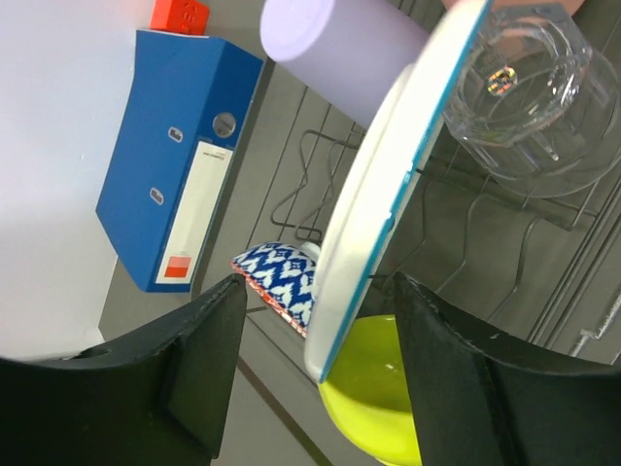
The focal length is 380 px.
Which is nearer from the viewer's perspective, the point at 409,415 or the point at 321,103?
the point at 409,415

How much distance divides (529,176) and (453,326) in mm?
179

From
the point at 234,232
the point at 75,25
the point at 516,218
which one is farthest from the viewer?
the point at 75,25

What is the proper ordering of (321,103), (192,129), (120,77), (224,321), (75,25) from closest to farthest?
1. (224,321)
2. (321,103)
3. (192,129)
4. (75,25)
5. (120,77)

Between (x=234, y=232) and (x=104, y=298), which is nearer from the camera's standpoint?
(x=234, y=232)

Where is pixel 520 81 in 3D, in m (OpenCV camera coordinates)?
(0.099, -0.071, 0.175)

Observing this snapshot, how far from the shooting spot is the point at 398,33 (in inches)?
8.85

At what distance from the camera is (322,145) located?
0.397 meters

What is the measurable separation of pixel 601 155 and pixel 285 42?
0.201 metres

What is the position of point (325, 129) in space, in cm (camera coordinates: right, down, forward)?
(1.5, -10.8, 39.7)

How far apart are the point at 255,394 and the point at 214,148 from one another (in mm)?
291

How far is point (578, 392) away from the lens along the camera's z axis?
4.5 cm

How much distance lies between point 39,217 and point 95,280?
0.161 meters

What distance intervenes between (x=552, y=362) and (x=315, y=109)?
0.380m

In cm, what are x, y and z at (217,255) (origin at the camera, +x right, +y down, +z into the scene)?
(-12.4, 3.0, 50.8)

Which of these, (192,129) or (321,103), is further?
(192,129)

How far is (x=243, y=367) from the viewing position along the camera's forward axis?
44.9cm

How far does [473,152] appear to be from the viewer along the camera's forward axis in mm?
213

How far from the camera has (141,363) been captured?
0.218 feet

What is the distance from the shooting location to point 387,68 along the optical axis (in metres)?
0.233

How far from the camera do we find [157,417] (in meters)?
0.072

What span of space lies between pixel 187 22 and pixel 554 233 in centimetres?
56.9

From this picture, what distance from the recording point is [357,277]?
0.409 ft
